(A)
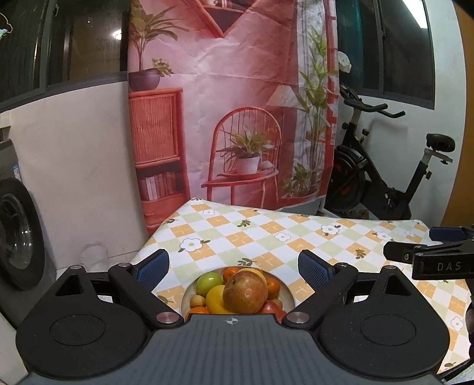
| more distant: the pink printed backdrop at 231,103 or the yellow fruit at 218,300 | pink printed backdrop |
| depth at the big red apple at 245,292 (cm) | 28 |
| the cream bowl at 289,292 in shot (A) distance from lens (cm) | 37 |
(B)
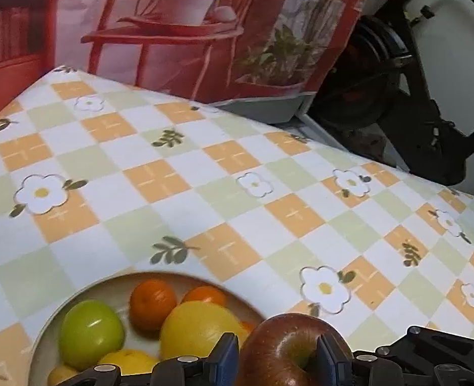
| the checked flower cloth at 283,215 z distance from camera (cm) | 42 |
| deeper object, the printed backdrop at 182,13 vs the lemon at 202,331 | printed backdrop |
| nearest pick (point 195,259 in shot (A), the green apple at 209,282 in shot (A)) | green apple at 209,282 in shot (A) |
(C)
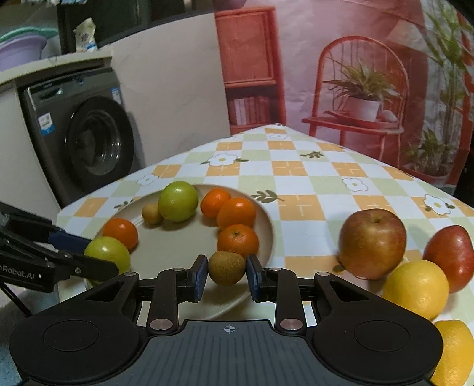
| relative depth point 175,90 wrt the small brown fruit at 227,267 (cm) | 89 |
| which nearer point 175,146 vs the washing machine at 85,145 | washing machine at 85,145 |
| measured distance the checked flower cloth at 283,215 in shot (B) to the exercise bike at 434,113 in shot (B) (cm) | 96 |
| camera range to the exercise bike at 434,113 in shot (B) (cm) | 111 |
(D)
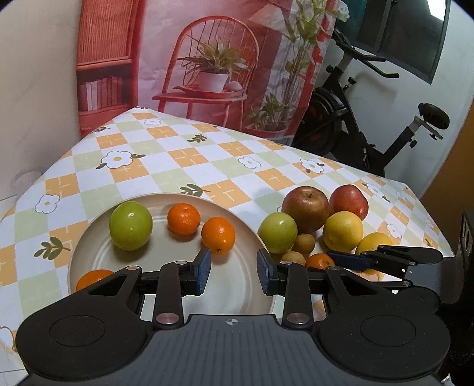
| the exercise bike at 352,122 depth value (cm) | 116 |
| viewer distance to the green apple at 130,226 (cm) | 19 |
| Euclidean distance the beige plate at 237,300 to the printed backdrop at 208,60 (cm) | 84 |
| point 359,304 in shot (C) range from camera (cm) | 6 |
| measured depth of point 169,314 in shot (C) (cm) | 6 |
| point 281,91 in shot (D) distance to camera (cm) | 108 |
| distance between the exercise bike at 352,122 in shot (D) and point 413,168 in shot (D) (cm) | 55 |
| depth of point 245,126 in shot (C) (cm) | 79 |
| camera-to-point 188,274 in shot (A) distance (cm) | 45 |
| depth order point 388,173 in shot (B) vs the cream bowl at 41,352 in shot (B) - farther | point 388,173 in shot (B) |
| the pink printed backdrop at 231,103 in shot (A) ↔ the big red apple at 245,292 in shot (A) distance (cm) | 85 |
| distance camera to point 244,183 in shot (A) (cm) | 113 |
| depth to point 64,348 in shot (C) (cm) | 4 |
